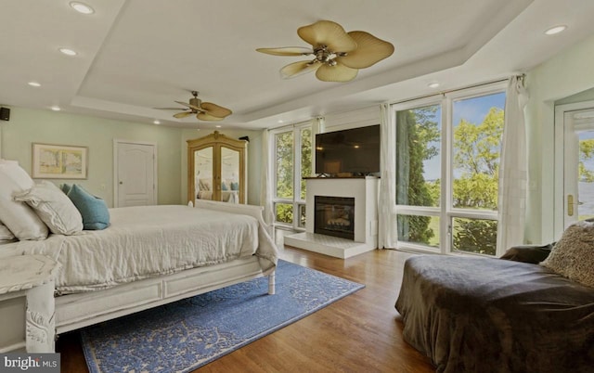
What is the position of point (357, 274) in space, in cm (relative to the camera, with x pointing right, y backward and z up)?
(75, -341, -108)

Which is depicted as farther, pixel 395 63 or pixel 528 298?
pixel 395 63

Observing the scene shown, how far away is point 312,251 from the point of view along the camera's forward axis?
14.9ft

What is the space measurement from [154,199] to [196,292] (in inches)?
187

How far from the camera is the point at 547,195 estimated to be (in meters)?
3.18

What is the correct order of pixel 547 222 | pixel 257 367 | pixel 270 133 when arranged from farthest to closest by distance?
pixel 270 133 → pixel 547 222 → pixel 257 367

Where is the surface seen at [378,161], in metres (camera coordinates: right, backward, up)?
(1.36, -4.62, 0.41)

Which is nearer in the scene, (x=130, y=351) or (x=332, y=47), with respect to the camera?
(x=130, y=351)

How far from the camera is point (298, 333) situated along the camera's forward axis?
208 centimetres

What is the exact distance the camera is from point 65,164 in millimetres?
5180

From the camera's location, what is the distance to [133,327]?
7.00ft

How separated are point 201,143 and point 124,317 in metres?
4.52

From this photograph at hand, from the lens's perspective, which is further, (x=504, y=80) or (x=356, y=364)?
(x=504, y=80)

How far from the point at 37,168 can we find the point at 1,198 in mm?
4413

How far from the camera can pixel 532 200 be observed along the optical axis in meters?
3.26

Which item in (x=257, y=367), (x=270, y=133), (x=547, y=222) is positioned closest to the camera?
(x=257, y=367)

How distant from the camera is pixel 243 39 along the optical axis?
2.85 m

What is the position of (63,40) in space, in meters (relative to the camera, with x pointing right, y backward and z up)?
(-2.08, -2.47, 1.31)

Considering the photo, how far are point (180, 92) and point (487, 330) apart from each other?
488 cm

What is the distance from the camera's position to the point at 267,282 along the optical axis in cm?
304

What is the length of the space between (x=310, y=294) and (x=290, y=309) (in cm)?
37

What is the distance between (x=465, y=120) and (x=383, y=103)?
122 cm

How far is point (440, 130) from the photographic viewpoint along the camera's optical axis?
423cm
